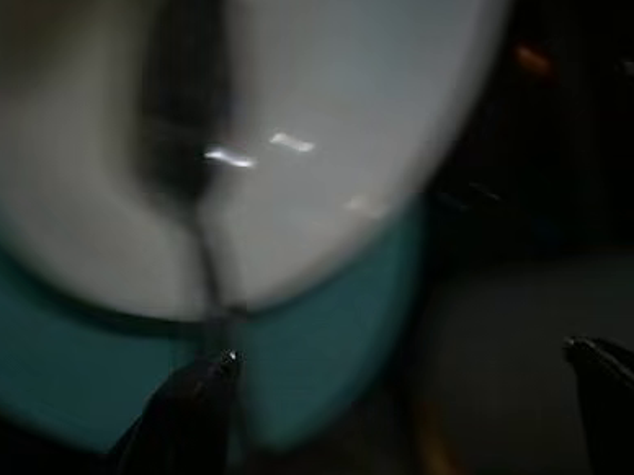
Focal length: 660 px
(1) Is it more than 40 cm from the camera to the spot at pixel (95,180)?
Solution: No
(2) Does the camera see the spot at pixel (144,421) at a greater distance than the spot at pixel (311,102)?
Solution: No
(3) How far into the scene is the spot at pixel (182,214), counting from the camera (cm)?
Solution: About 17.1 cm
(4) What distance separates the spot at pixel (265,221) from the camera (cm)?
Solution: About 18.7 cm
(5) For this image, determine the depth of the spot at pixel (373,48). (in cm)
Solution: About 19.9 cm
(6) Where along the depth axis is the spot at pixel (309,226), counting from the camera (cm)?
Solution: About 19.1 cm
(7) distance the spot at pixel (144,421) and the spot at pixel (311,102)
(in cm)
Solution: About 12.9 cm
